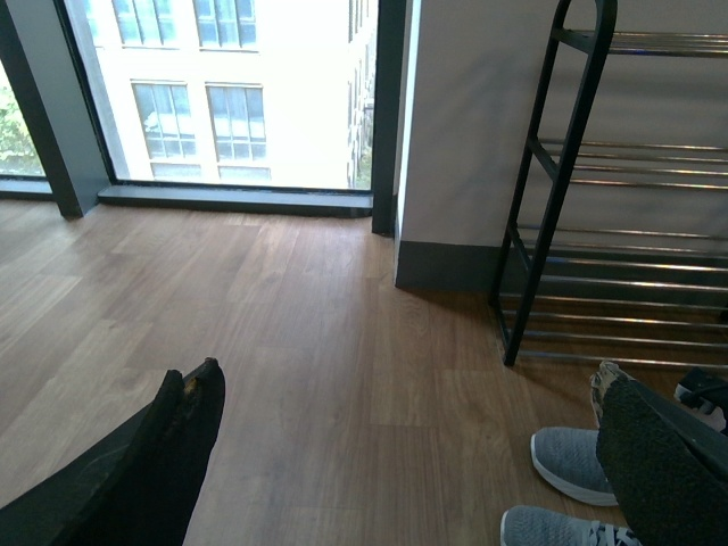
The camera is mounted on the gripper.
<question>Quick one: depth of pixel [69, 451] (centimetres)? Leave out the unit.</question>
<answer>62.9</answer>
<question>Pixel [360, 192] is how far from pixel [69, 451] (centimetres)? Leave out the unit.</question>
<answer>97.0</answer>
<question>What is the distance between the camera and pixel [82, 189] (centimetres)? Leave out the unit.</question>
<answer>124.2</answer>
<question>Camera distance of pixel [197, 289] (centimetres)? Leave out the unit.</question>
<answer>95.3</answer>
<question>I'd like the distance from the camera to pixel [360, 192]. Measure in centimetres. Leave out the unit.</question>
<answer>135.8</answer>
<question>What's the depth of pixel [237, 232] in this frame (centimetres)? Leave out the unit.</question>
<answer>117.9</answer>
<question>Judging from the image, how far is pixel [513, 496] from pixel [82, 189] (centimetres)? Leave out the unit.</question>
<answer>128.6</answer>
